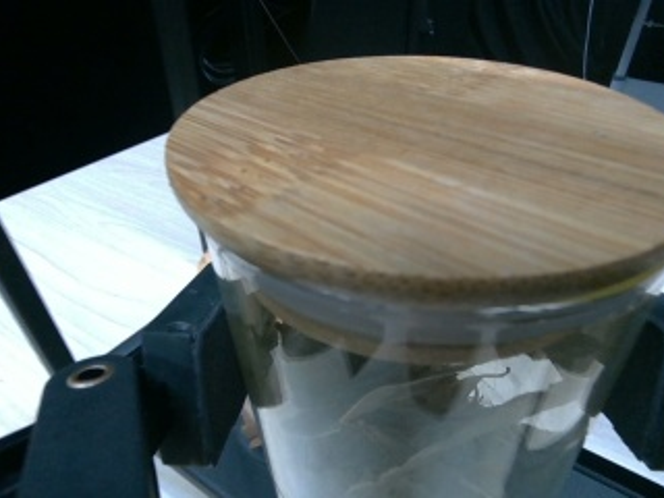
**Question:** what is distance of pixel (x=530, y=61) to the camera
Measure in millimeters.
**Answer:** Approx. 1824 mm.

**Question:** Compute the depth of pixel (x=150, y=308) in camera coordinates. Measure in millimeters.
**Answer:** Approx. 305 mm.

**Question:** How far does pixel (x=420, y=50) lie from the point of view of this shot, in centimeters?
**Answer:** Approx. 146.5 cm.

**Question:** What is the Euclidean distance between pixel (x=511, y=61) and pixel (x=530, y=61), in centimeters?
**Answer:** Approx. 8.5 cm.

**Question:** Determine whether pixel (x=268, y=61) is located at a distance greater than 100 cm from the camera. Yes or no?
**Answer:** Yes.

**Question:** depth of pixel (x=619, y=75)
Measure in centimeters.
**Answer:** Approx. 148.8 cm.

